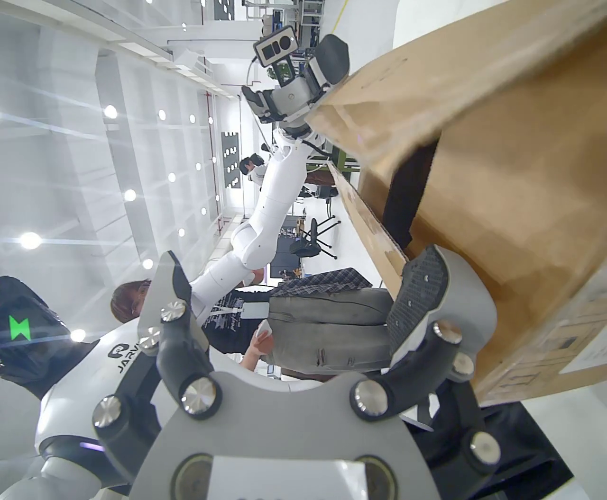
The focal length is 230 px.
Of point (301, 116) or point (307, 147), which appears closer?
point (301, 116)

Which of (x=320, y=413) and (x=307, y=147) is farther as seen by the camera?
(x=307, y=147)

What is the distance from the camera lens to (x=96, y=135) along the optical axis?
12.948 ft

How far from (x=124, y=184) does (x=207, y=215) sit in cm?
250.8

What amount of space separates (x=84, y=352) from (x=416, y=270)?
588mm

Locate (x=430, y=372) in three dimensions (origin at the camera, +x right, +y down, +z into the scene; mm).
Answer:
(37, 36, 60)

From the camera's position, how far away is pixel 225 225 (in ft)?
22.66

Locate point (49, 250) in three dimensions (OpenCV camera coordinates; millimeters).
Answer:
(-3866, 102, 3346)

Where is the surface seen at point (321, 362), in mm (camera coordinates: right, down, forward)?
(92, 418, 786)

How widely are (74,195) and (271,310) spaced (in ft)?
15.47

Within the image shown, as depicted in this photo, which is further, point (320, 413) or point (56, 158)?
point (56, 158)

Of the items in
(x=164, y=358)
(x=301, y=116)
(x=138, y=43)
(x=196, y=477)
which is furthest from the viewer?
(x=138, y=43)

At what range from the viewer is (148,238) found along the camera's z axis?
5.17 m

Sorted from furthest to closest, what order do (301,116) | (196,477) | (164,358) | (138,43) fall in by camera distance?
(138,43) → (301,116) → (164,358) → (196,477)

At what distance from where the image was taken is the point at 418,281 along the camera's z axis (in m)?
0.09

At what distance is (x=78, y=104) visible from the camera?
3.56m

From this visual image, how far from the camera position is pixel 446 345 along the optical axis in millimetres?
64

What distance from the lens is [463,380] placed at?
0.07m

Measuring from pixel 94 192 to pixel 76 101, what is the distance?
1559 millimetres

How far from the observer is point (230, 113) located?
652.4cm

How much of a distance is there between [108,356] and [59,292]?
477.6 centimetres

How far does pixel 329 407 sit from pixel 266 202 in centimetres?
50.2

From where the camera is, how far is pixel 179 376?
0.07 m
